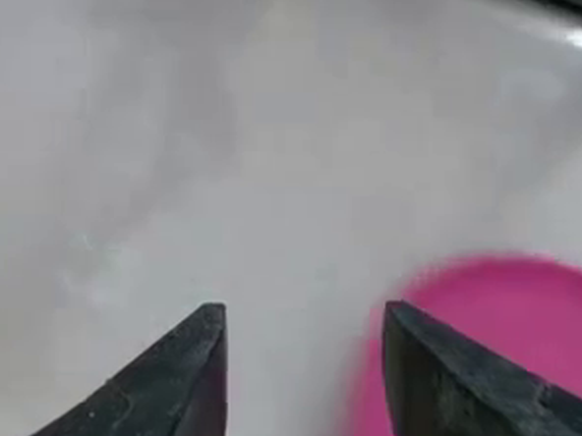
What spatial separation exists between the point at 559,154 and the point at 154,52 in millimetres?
271

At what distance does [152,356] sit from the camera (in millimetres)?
82

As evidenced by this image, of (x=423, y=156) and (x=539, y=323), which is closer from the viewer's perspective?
(x=539, y=323)

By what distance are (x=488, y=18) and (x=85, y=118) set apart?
0.347 m

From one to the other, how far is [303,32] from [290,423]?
26.8 centimetres

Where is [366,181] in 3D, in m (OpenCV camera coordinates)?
(0.041, -0.020, 0.355)

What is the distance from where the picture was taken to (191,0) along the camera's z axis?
408mm

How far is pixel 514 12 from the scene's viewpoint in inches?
21.29

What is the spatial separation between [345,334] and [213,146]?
121 mm

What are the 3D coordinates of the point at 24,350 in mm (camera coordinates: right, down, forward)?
(-103, 51, 237)

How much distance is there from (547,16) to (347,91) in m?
0.256

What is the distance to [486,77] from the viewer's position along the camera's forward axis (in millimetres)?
463

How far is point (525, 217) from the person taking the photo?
0.381 meters

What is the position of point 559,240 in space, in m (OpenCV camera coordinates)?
(0.155, 0.013, 0.379)

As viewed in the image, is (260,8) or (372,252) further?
(260,8)

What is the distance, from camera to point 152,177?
30.9 centimetres

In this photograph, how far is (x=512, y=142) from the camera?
1.391 ft

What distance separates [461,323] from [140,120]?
0.190 metres

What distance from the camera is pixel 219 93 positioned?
0.362 meters

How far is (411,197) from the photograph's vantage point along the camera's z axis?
36.0cm

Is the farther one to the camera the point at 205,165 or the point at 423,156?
the point at 423,156
